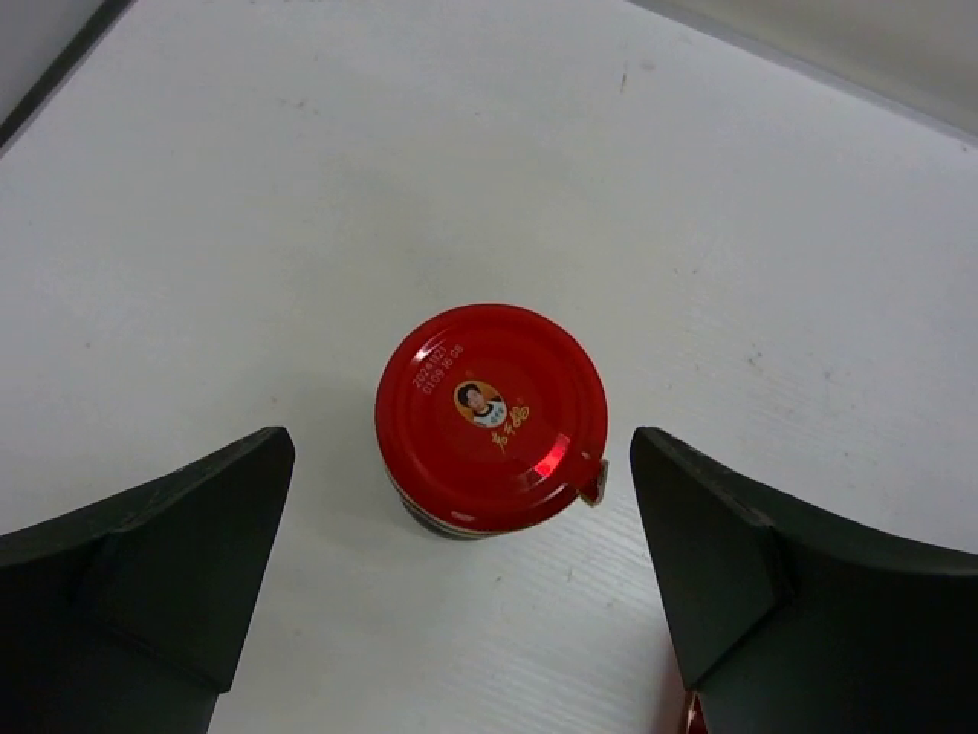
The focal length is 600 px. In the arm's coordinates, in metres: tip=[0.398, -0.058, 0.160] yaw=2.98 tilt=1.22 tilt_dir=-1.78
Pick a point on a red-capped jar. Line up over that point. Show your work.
Red-capped jar: at (491, 413)
Spot straight below the gripper: (454, 451)
Offset right in the image ≈ 0.010 m
Offset up in the image ≈ 0.010 m
Image right, in the arm's axes = (cos(yaw), sin(yaw)) = (cos(2.98), sin(2.98)) = (-0.987, 0.161)
Image up, in the arm's axes = (-sin(yaw), cos(yaw)) = (-0.161, -0.987)
Move = offset right × image right + offset up × image up = 0.010 × (-0.987, 0.161) + 0.010 × (-0.161, -0.987) = (-0.011, -0.008) m
Target = tip + move = (0.398, -0.058) + (-0.011, -0.008) = (0.387, -0.066) m
Length of the move = √((-0.011)² + (-0.008)²) = 0.014 m
Lined up before the move (within 0.02 m)? 0.014 < 0.02, so yes
